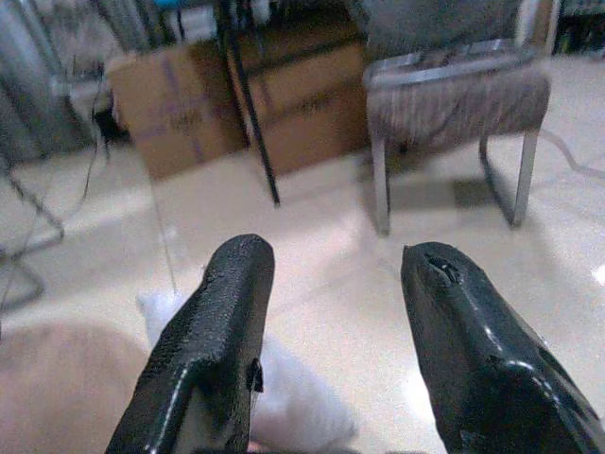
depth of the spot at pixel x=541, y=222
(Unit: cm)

approx. 106.9cm

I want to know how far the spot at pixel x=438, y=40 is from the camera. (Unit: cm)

approx. 100.3cm

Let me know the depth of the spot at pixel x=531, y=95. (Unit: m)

approx. 0.857m

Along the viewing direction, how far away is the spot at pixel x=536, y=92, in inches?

approx. 33.6in

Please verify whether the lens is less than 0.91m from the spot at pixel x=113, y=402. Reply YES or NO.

YES

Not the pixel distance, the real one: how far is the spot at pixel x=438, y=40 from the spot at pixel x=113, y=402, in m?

approx. 1.052m

